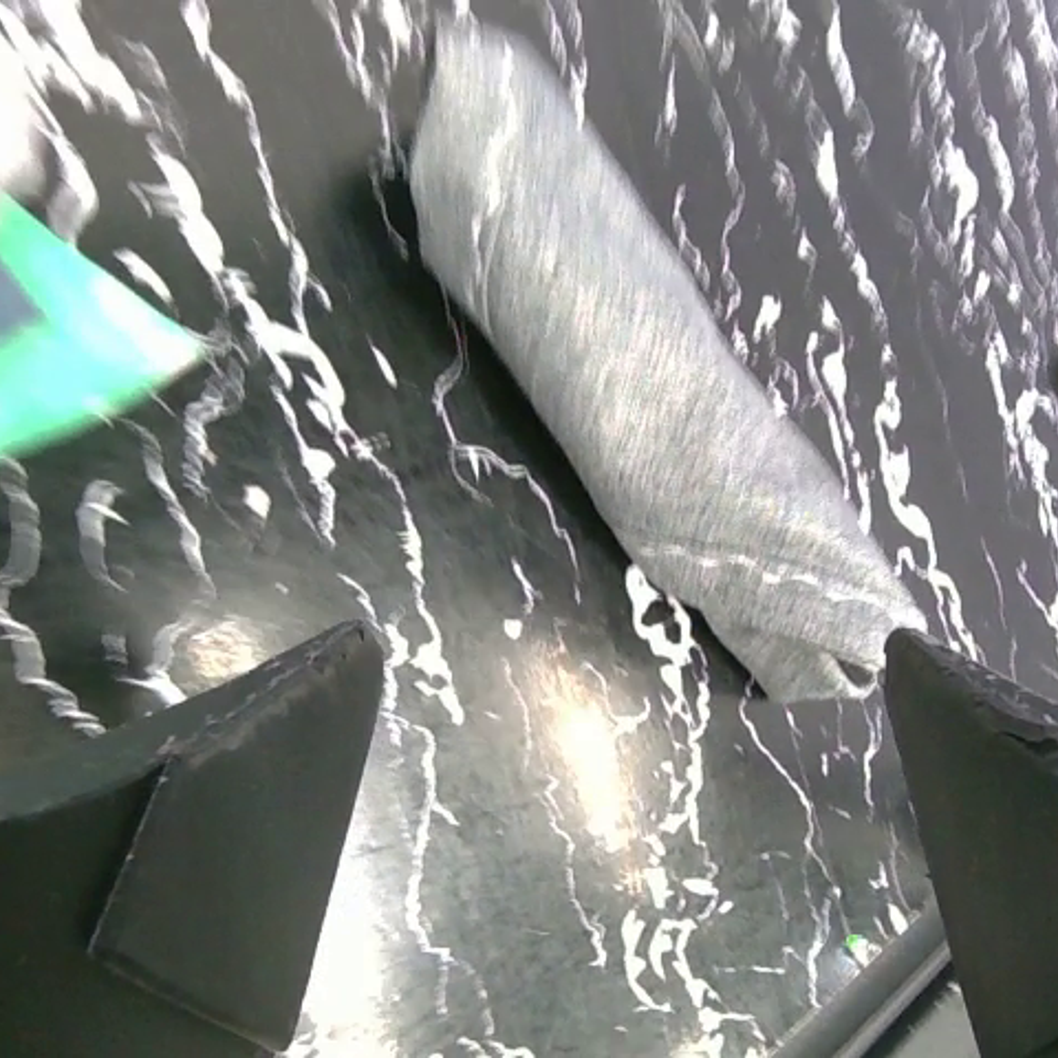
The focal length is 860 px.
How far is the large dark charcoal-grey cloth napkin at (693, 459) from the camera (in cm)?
28.1
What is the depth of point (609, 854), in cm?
30.5
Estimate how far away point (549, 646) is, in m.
0.30
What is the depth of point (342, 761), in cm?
12.8
